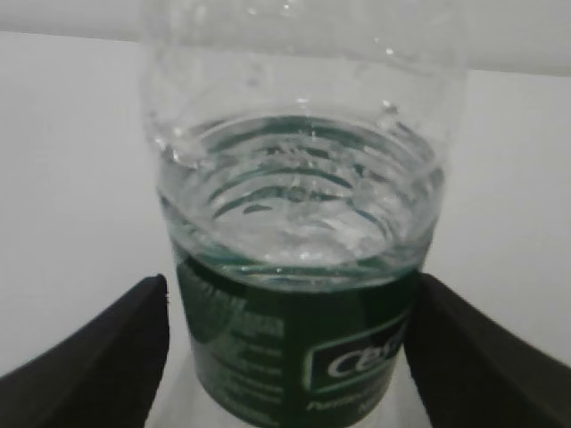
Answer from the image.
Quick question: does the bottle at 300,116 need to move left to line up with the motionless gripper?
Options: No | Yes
Yes

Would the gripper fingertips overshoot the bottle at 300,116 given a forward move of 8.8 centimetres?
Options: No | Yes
No

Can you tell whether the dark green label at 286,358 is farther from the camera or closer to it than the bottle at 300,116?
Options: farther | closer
closer

